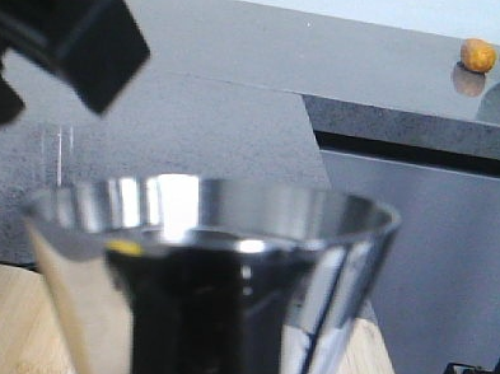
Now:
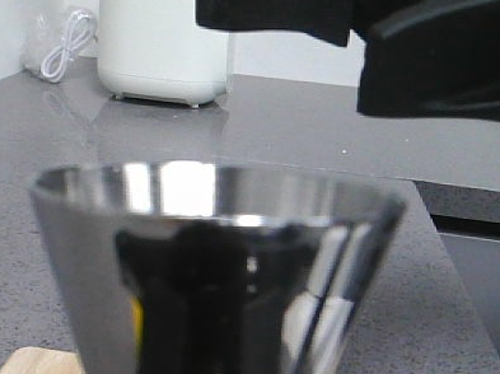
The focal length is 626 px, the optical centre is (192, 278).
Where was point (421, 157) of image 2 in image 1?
[313, 72]
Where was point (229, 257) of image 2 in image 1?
moved
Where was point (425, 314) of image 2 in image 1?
hidden
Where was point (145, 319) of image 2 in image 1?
moved
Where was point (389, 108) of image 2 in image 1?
moved
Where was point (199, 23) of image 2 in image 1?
out of view
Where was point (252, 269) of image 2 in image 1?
moved
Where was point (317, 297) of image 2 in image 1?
moved
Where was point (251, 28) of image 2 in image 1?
out of view
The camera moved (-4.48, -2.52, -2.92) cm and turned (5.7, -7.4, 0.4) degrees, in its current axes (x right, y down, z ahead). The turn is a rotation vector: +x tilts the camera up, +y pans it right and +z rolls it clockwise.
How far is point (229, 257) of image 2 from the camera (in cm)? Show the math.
Same point in image 1: it moved, so can't triangulate
Depth by eye ≈ 6.0 cm
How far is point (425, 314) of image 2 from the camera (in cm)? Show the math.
Same point in image 1: hidden, so can't triangulate
Depth by eye ≈ 46.2 cm
